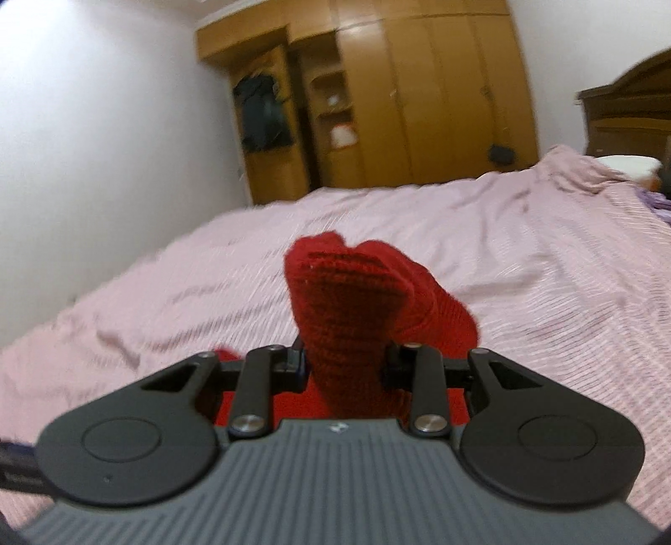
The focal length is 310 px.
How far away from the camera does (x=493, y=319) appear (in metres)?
0.344

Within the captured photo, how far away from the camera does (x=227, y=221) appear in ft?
4.477

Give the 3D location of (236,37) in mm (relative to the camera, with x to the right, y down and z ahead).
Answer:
(-1049, -2282, 2429)

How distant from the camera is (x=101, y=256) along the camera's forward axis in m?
1.664

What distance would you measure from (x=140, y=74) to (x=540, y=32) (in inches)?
126.49

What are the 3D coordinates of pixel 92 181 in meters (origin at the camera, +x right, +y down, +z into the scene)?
(-1.693, -0.555, 1.591)

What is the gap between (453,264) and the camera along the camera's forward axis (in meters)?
0.487

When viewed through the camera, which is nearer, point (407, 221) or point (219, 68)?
point (407, 221)

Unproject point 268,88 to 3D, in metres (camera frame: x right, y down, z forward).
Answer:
(-0.730, -1.773, 2.770)

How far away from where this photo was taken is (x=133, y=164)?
1.949 m

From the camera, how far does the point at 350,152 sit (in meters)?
2.720

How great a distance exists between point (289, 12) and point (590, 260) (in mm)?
3125

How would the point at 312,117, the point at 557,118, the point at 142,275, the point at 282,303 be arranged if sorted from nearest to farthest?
the point at 282,303
the point at 142,275
the point at 557,118
the point at 312,117

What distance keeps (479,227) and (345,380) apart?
0.609 m

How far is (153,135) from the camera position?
212.7 centimetres

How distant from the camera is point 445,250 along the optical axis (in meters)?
0.544

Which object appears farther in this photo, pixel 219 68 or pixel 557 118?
pixel 219 68

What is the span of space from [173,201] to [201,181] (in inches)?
18.30

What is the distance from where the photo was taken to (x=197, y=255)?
0.859m

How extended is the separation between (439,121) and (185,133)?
229.8 centimetres

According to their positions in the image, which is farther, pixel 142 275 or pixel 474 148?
pixel 474 148

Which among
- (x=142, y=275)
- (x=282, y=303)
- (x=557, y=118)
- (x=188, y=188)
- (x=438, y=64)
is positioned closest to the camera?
(x=282, y=303)

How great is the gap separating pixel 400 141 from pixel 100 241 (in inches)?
96.21
